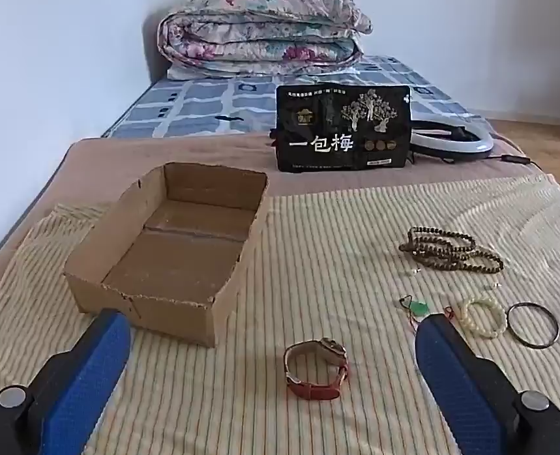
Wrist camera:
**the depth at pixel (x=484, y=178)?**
66.4 cm

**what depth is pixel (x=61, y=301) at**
40.8 cm

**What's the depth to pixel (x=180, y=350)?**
36.9 cm

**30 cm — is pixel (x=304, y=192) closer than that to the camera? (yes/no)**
No

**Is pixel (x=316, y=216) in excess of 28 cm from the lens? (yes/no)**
Yes

